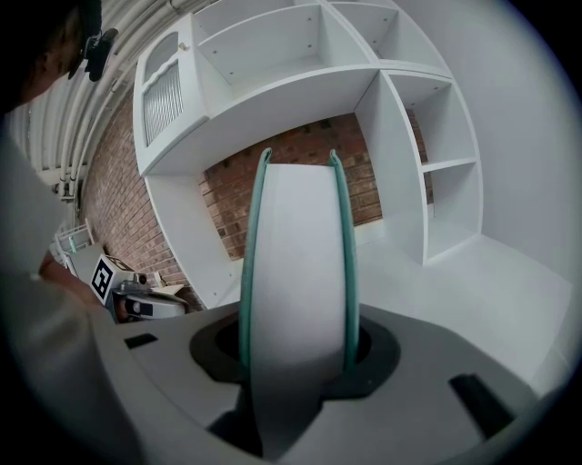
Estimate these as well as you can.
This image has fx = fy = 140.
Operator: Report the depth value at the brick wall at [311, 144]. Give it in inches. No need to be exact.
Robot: Around 20 in.
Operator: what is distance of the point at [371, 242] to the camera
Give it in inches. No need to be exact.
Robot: Approximately 21 in.
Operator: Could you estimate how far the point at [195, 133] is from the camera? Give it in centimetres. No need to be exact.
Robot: Roughly 25 cm from the viewpoint.
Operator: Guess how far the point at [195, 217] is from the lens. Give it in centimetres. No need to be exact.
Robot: Depth: 46 cm.
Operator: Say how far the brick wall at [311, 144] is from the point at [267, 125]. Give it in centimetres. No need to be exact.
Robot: Around 21 cm, point to point.
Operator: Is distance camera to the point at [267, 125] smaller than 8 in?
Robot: No
